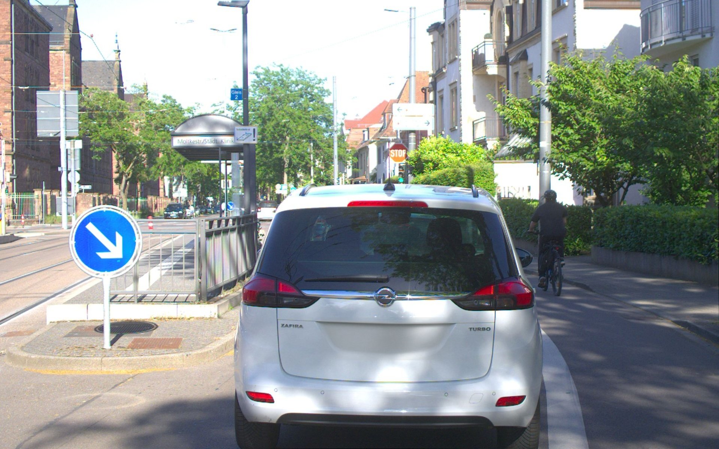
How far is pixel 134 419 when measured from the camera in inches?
351

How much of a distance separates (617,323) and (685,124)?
1000 cm

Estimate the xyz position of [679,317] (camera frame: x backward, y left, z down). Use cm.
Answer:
(-1671, -420, 127)

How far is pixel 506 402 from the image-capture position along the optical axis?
687 cm

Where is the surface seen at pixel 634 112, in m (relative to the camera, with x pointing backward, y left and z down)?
(-26.84, -5.81, -2.23)

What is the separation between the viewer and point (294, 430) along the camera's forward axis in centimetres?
695

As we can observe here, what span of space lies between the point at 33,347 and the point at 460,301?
6.45m

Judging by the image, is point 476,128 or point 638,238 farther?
point 476,128

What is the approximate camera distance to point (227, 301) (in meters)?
15.2

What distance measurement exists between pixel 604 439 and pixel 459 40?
199 ft

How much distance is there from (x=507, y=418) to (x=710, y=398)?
3935 mm

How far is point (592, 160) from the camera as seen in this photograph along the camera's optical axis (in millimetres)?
31030

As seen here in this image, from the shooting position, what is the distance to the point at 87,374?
37.2ft

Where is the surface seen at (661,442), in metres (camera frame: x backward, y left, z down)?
(-8.48, -2.01, 1.46)

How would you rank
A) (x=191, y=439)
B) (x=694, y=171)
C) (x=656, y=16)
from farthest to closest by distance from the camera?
(x=656, y=16) → (x=694, y=171) → (x=191, y=439)

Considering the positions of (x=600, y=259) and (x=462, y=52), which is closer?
(x=600, y=259)

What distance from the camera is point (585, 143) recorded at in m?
31.7

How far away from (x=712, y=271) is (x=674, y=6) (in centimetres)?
1645

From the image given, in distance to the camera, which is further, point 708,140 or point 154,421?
point 708,140

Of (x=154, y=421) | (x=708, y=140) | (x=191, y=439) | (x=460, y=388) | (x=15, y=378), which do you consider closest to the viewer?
(x=460, y=388)

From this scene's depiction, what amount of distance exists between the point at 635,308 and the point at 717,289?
107 inches

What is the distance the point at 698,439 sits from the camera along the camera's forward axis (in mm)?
8476

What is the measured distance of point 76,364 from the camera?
36.9 feet
